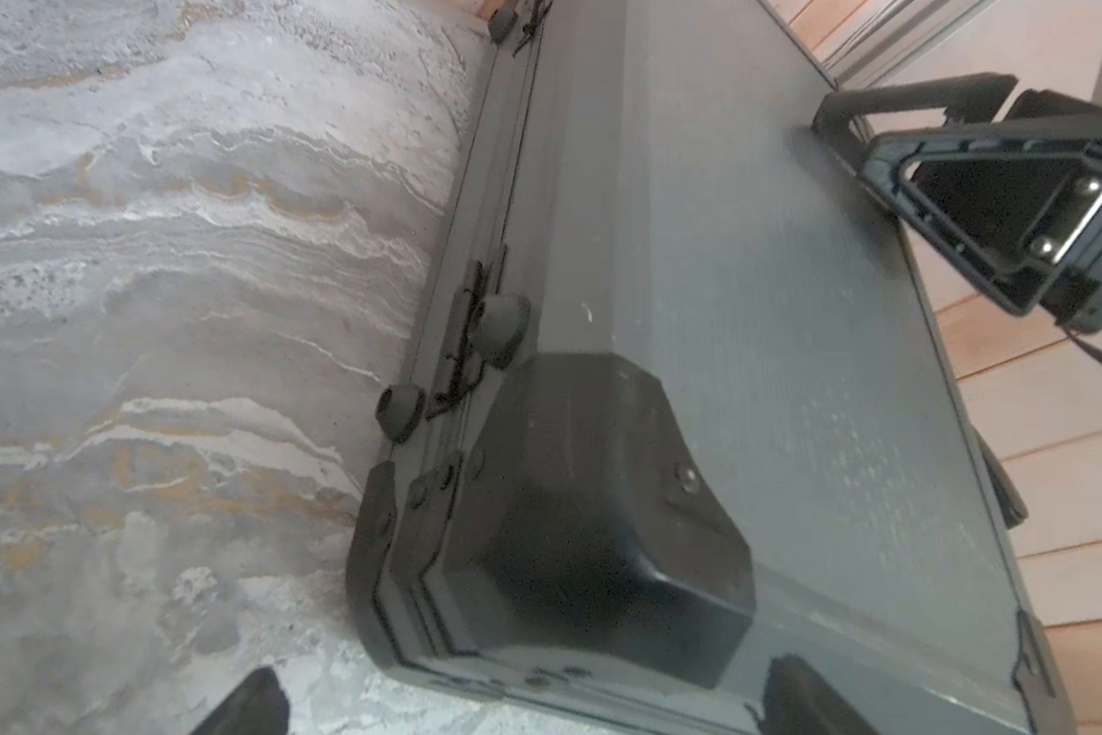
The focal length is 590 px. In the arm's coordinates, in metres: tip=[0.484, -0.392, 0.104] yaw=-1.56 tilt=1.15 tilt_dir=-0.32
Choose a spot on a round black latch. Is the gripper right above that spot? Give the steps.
Round black latch: at (504, 311)
Going straight down, the gripper lands at: (337, 713)
Gap right in the picture ≈ -0.006 m (measured in the arm's xy plane; from this camera angle, the point appears right of the landing spot)
Gap up in the picture ≈ 0.067 m
Picture right, in the arm's axes = (cos(yaw), sin(yaw)) = (cos(-1.56), sin(-1.56)) = (0.011, -1.000)
Picture up, in the arm's axes = (-sin(yaw), cos(yaw)) = (1.000, 0.011)
Move = gap right × picture right + gap up × picture up = -0.006 × (0.011, -1.000) + 0.067 × (1.000, 0.011) = (0.067, 0.007) m
Goal = tip + move = (0.484, -0.392) + (0.067, 0.007) = (0.551, -0.385) m
Length of the move = √(0.067² + 0.007²) = 0.067 m
Lined up (within 0.02 m)? 0.067 ≥ 0.02, so no
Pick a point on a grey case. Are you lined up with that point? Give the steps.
Grey case: at (680, 487)
Going straight down, the gripper lands at: (337, 713)
Gap right in the picture ≈ 0.021 m
Gap up in the picture ≈ 0.030 m
Picture right, in the arm's axes = (cos(yaw), sin(yaw)) = (cos(-1.56), sin(-1.56)) = (0.011, -1.000)
Picture up, in the arm's axes = (-sin(yaw), cos(yaw)) = (1.000, 0.011)
Move = gap right × picture right + gap up × picture up = 0.021 × (0.011, -1.000) + 0.030 × (1.000, 0.011) = (0.030, -0.021) m
Goal = tip + move = (0.484, -0.392) + (0.030, -0.021) = (0.514, -0.413) m
Length of the move = √(0.030² + (-0.021)²) = 0.037 m
Lined up (within 0.02 m)? 0.037 ≥ 0.02, so no
